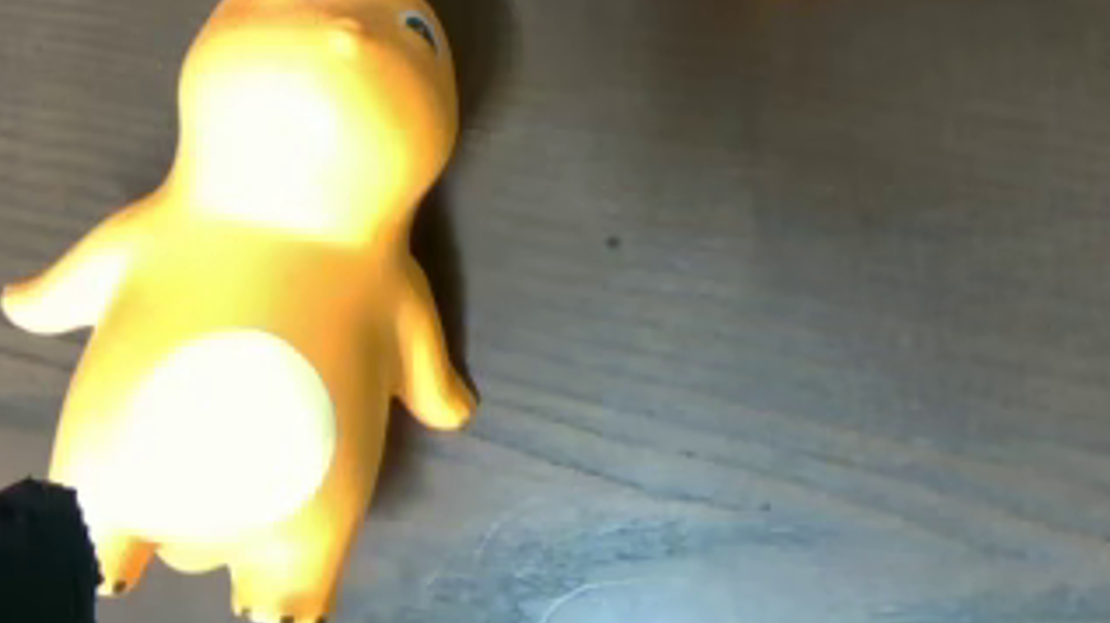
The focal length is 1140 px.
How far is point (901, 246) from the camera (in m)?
0.27
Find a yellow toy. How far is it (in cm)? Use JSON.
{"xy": [246, 288], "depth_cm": 22.7}
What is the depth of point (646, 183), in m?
0.28
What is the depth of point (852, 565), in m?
0.26
